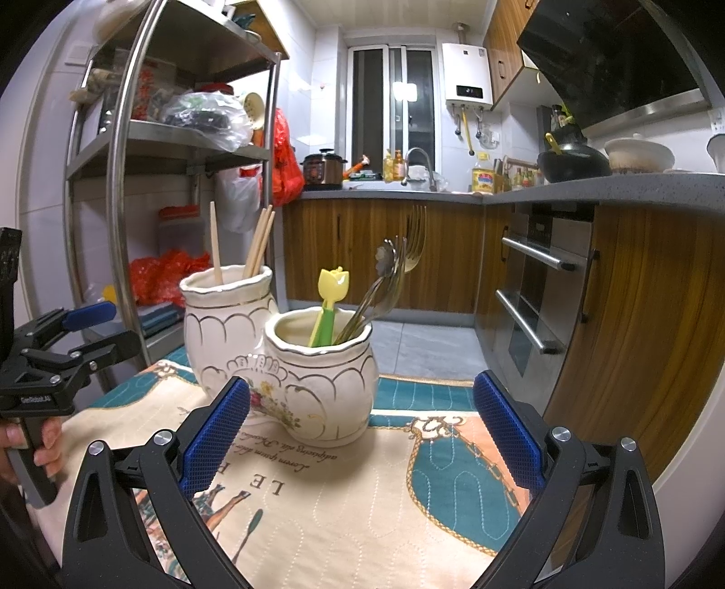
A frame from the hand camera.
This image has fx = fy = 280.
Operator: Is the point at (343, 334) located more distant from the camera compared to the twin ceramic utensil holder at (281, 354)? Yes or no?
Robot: Yes.
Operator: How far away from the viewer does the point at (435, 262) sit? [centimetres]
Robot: 155.2 centimetres.
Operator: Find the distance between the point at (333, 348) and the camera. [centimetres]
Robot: 17.9 centimetres.
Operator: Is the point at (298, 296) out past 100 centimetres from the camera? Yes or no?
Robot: Yes.
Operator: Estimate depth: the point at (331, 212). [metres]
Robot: 1.579 metres.
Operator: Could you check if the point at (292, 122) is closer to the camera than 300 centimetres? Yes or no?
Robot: Yes.
